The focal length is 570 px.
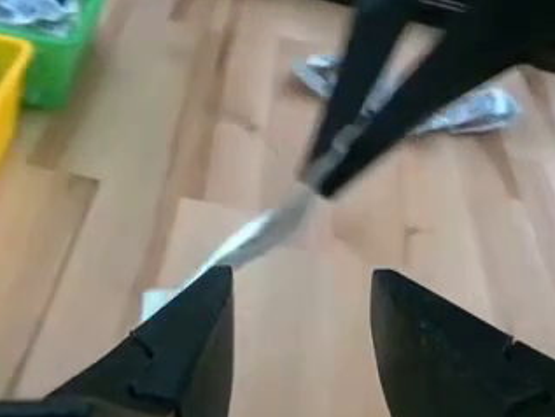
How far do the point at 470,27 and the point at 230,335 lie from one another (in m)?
0.080

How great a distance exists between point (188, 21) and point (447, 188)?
233 millimetres

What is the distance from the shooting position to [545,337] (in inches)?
12.14

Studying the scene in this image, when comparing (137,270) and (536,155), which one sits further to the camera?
(536,155)

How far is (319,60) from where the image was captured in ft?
1.409

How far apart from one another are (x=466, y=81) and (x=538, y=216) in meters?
0.290

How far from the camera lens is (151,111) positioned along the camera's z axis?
35.7 centimetres

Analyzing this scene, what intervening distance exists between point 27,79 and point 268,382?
0.694ft

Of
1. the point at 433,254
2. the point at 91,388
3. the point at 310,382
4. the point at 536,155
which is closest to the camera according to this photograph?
the point at 91,388

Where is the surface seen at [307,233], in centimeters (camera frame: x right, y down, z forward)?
(1.6, 1.4, 31.8)

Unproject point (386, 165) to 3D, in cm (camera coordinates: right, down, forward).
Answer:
(7.1, -2.8, 37.6)

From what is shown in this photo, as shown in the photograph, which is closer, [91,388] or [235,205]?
[91,388]

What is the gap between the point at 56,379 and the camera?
0.231 meters

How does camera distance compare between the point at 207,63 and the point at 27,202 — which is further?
the point at 207,63

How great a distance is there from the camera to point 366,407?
256 mm

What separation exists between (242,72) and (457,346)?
0.357 m

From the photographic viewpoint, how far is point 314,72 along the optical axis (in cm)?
42.0

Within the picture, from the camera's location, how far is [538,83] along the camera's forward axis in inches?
19.84

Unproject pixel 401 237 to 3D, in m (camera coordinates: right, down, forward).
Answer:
(0.072, 0.017, 0.334)

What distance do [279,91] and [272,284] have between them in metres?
0.167

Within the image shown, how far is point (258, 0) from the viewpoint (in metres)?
0.488

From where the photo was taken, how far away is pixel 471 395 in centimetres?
6.9

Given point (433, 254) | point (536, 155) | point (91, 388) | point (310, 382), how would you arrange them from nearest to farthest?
point (91, 388) → point (310, 382) → point (433, 254) → point (536, 155)
